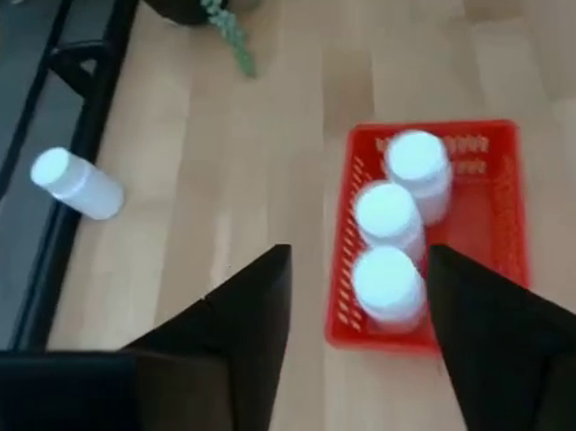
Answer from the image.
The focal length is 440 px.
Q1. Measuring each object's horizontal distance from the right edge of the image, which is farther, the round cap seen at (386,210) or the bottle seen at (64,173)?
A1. the bottle

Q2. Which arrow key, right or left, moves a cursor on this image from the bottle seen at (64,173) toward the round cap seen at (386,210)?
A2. right

